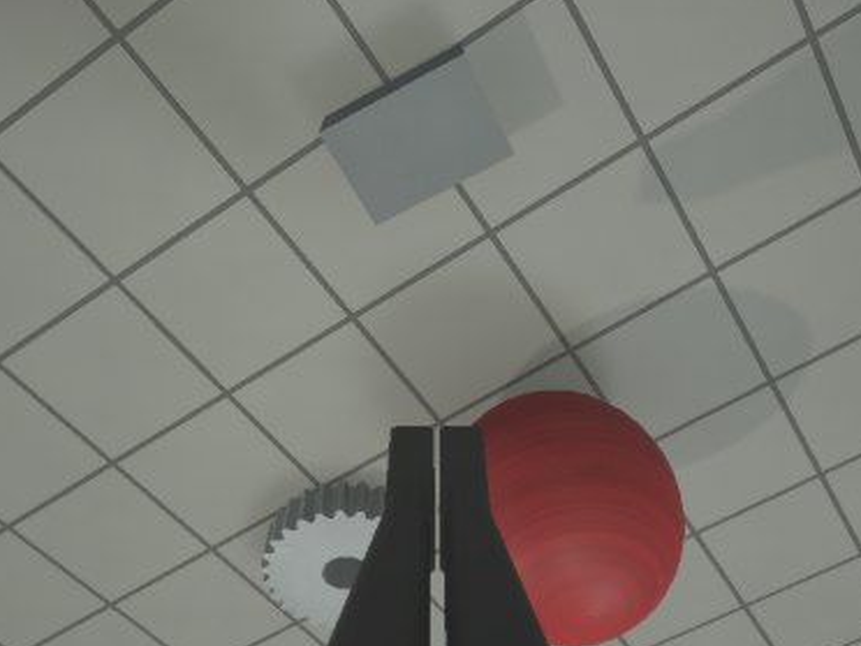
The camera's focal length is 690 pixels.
What about the ball seen at (582, 512), within 3 cm of the jaw tips? No
What about the gear seen at (318, 540), within 4.2 cm of the jaw tips? No
What about the block seen at (415, 135), within 13 cm of the jaw tips? Yes
What about the surface at (693, 505), within 30 cm of the jaw tips? Yes
